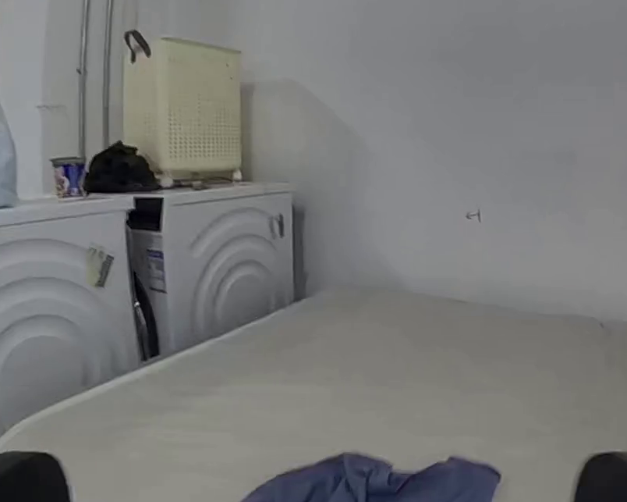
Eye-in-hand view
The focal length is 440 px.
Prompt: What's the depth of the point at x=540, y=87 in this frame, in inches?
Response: About 43.6 in

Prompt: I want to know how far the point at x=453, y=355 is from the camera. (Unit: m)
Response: About 0.881 m

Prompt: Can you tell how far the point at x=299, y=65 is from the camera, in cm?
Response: About 156.0 cm

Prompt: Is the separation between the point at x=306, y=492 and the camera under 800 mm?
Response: Yes

